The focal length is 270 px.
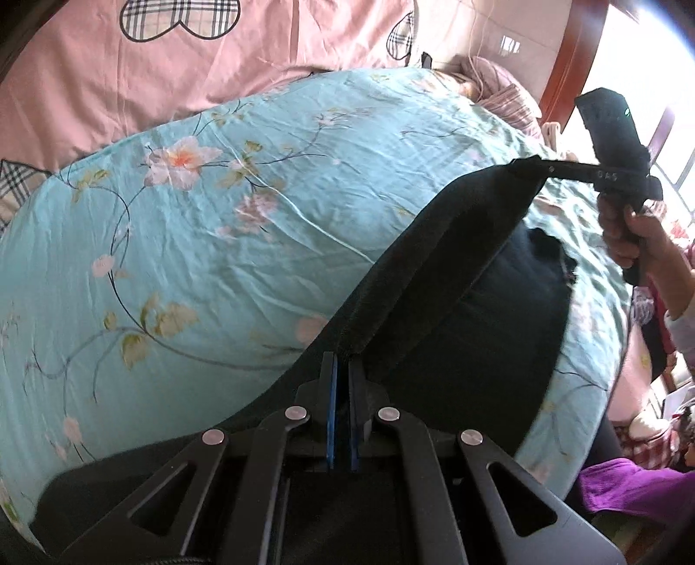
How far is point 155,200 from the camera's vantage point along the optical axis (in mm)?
248

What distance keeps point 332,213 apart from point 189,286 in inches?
5.94

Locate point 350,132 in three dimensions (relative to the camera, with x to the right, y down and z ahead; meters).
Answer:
(0.012, -0.218, 0.320)

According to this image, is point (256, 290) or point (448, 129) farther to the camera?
point (448, 129)

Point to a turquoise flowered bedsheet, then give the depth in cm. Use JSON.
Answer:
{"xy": [216, 243], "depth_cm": 23.5}

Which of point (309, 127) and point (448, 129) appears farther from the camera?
point (448, 129)

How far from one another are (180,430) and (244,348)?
0.274 feet

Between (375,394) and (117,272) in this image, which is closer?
(375,394)

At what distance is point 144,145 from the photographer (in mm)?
268

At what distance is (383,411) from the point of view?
0.078 m

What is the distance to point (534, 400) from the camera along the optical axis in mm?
165

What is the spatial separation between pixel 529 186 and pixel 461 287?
13.4 centimetres

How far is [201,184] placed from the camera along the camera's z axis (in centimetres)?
26.7

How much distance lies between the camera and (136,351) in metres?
0.172

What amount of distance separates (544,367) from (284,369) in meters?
0.219

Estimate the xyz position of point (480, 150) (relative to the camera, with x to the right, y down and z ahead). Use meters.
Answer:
(0.215, -0.220, 0.333)

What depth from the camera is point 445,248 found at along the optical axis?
15.2cm

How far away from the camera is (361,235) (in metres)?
0.243

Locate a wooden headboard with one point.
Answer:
[569, 70]
